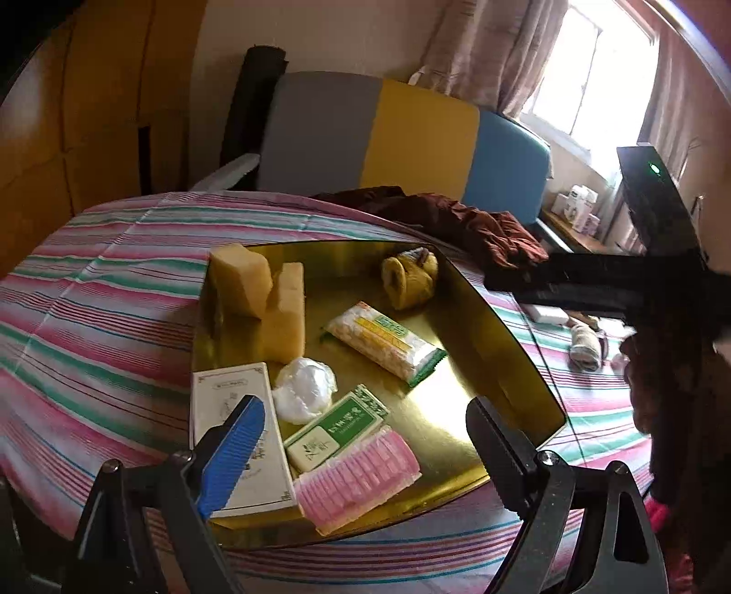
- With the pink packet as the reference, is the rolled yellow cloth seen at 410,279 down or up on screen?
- Up.
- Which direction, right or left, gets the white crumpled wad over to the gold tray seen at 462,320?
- Right.
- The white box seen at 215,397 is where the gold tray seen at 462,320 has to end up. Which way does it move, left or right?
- Left.
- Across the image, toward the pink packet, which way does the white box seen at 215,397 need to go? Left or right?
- Right.
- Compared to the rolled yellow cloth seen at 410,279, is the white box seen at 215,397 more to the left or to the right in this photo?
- Left.
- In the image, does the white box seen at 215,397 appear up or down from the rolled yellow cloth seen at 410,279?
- Down.
